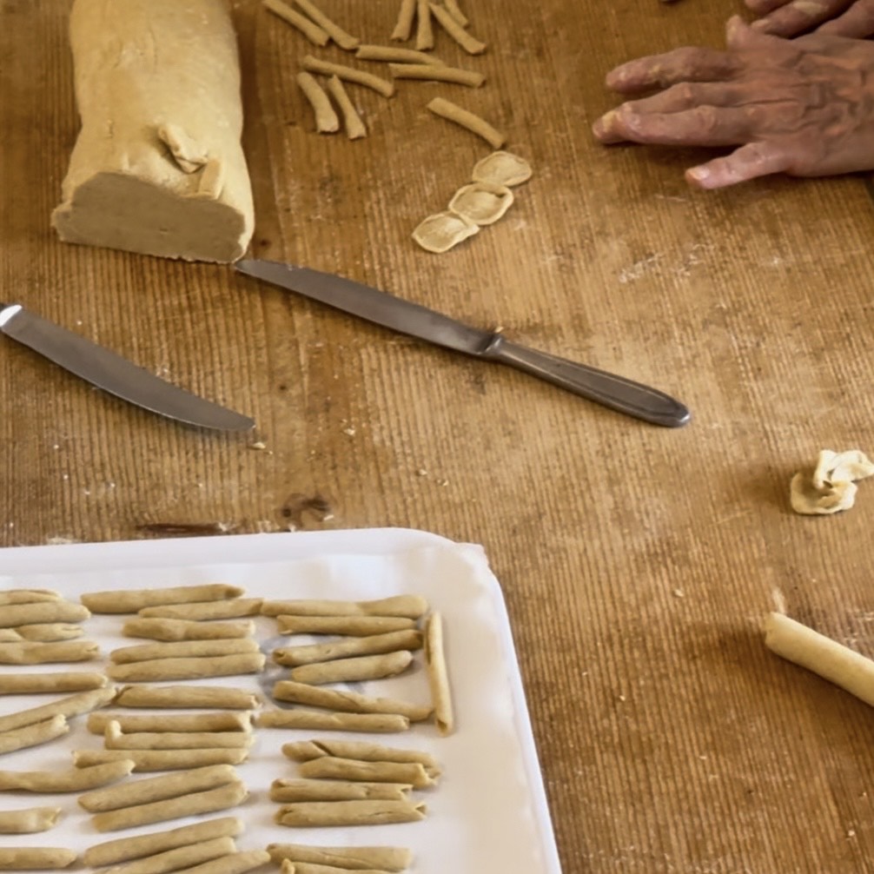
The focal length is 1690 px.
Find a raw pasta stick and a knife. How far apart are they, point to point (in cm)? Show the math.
Raw pasta stick: pixel (162, 758), depth ≈ 61.0 cm
Knife: pixel (472, 339), depth ≈ 73.2 cm
Offset across the image ≈ 19.5 cm
Depth offset = 73.2 − 61.0 = 12.2 cm
Straight-line distance = √(offset across the image² + depth offset²) = √(19.5² + 12.2²) = 23.0 cm
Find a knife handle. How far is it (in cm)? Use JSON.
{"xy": [590, 383], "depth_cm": 72.1}
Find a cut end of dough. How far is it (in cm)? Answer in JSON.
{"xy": [151, 221], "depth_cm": 75.1}
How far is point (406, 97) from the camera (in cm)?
83.0
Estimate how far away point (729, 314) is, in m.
0.753
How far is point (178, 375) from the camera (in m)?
0.724
